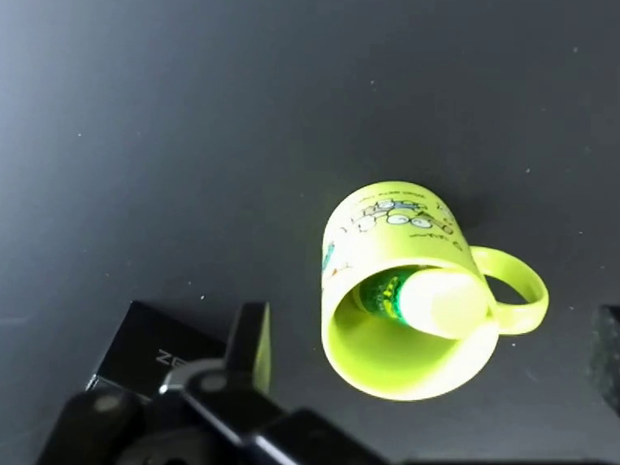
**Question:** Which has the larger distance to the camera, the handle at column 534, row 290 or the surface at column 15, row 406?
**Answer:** surface at column 15, row 406

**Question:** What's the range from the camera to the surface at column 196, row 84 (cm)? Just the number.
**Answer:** 33.1

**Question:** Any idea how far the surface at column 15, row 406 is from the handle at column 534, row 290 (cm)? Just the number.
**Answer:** 36.9

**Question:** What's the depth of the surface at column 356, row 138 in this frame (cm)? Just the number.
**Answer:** 34.3

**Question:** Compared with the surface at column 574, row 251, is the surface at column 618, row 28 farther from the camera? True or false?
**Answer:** False.

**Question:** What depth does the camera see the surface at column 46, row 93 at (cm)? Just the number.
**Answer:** 33.3

